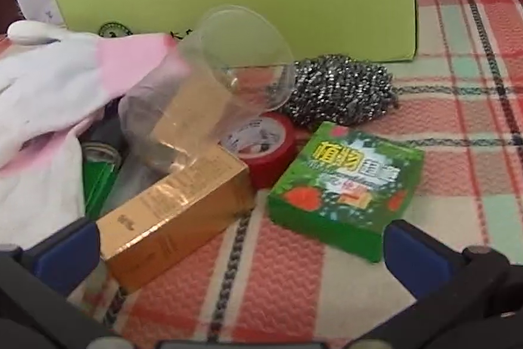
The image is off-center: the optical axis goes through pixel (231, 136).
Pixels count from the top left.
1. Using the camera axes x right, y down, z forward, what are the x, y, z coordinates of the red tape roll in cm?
(1.3, 1.6, 24.1)
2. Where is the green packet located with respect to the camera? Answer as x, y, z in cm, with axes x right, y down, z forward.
(5.4, 3.2, 20.5)
